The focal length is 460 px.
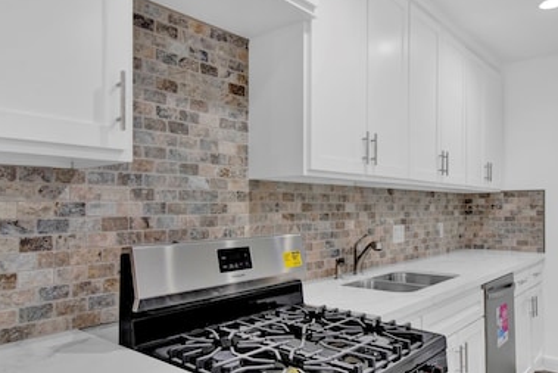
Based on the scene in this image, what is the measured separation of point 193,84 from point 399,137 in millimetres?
1146

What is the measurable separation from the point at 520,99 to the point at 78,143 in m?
3.84

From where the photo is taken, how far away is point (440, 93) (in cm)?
285

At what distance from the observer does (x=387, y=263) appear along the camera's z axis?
2929 millimetres

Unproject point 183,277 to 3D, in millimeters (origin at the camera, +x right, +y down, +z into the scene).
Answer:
(-305, 292, 1446)

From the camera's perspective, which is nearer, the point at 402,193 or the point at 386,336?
the point at 386,336

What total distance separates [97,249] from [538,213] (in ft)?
11.8

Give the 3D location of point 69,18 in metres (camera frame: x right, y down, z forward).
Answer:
(-0.49, -0.39, 1.07)

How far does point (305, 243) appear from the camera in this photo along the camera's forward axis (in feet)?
7.49

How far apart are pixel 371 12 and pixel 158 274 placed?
5.17ft

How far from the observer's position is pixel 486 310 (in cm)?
250

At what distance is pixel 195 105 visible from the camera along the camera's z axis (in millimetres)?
1776

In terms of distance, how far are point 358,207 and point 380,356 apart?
1.48 metres

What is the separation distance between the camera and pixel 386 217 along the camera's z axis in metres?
2.94

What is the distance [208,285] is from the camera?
1.52 meters

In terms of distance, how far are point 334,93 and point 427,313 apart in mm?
1028

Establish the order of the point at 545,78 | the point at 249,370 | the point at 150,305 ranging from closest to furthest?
1. the point at 249,370
2. the point at 150,305
3. the point at 545,78

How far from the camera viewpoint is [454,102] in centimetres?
304

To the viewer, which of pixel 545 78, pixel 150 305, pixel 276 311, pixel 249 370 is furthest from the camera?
pixel 545 78

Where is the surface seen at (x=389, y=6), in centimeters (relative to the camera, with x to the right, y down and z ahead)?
(55, -90, 232)

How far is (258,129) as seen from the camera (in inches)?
76.9

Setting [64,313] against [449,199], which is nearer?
[64,313]
